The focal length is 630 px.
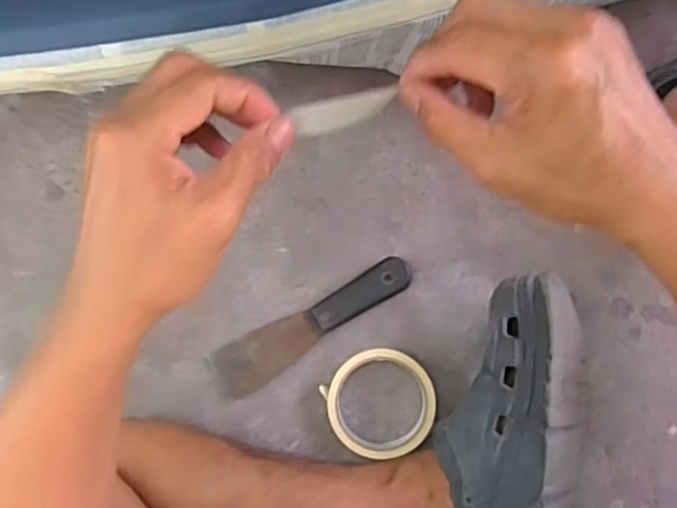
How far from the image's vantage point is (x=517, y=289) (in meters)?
0.496

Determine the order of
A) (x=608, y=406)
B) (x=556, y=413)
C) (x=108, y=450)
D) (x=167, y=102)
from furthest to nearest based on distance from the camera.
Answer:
(x=608, y=406), (x=556, y=413), (x=108, y=450), (x=167, y=102)

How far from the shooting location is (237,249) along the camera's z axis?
0.599 meters

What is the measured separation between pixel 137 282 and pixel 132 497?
239mm

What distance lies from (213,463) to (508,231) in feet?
1.062

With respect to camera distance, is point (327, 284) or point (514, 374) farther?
point (327, 284)

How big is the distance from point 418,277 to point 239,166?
333 millimetres

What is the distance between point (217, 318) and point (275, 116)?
0.329m

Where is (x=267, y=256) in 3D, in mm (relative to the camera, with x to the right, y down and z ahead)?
(-67, 2, 598)

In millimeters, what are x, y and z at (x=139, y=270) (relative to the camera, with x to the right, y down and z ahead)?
(-87, 7, 275)

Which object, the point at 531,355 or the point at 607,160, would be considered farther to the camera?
the point at 531,355

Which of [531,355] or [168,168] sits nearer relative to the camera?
[168,168]

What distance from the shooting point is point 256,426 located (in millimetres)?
583

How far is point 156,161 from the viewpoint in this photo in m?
0.263

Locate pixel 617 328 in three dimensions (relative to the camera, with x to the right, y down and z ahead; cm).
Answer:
(24.8, 6.6, 57.3)

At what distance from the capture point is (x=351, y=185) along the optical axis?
59.3 centimetres

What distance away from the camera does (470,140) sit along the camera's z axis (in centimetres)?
29.3

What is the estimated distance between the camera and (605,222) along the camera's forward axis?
287mm

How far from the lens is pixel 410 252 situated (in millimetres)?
591

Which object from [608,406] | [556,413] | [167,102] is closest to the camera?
[167,102]

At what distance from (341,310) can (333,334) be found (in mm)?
24

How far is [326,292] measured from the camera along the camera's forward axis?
0.582 m
